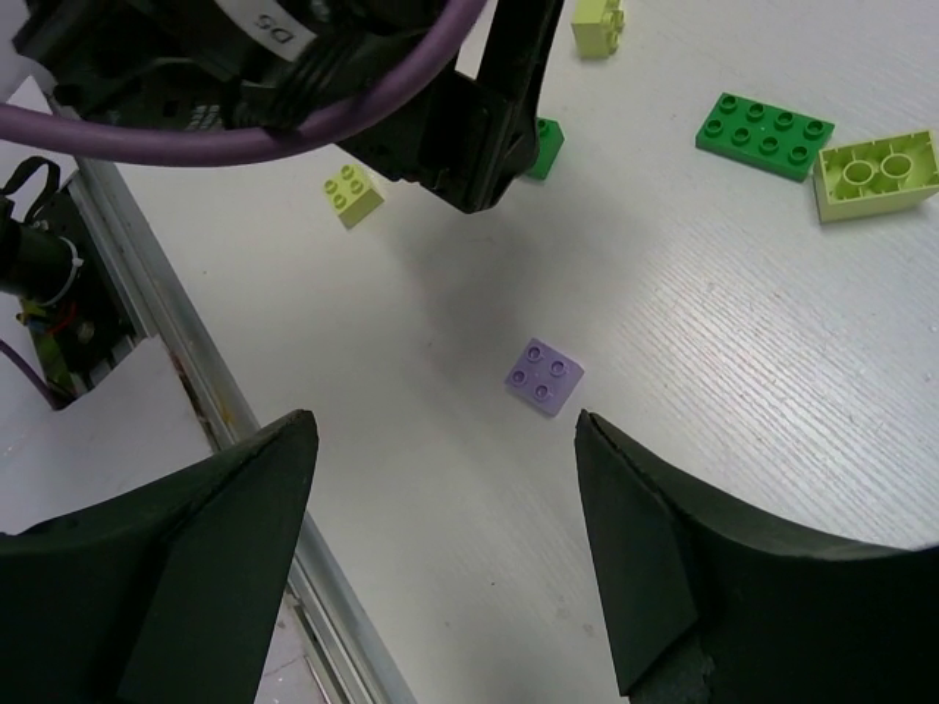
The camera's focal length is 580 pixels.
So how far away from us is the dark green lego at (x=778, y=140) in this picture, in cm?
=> 31.1 centimetres
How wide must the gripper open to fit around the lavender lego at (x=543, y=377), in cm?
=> 3.5 centimetres
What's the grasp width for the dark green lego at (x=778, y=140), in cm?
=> 3.5 centimetres
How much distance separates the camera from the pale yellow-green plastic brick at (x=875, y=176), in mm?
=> 281 millimetres
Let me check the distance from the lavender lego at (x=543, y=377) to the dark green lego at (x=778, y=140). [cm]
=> 18.2 centimetres
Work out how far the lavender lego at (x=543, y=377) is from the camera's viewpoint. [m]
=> 0.321 metres
